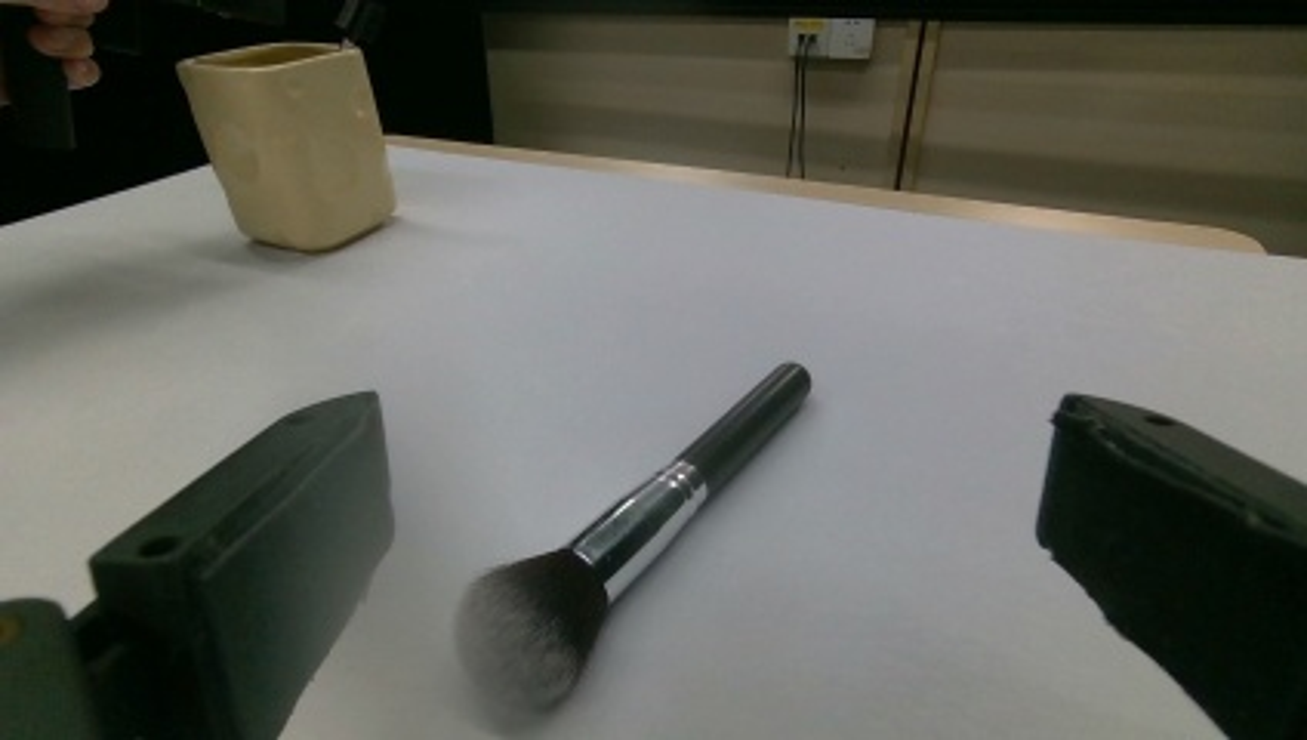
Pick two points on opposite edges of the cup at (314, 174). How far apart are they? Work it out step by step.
Physical size ≈ 13.7 cm
Edge pixels: (272, 43), (338, 246)
Apparent size = √((338 - 272)² + (246 - 43)²) = 213 px
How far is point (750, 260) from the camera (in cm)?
38.5
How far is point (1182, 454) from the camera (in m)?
0.071
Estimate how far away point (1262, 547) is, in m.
0.061
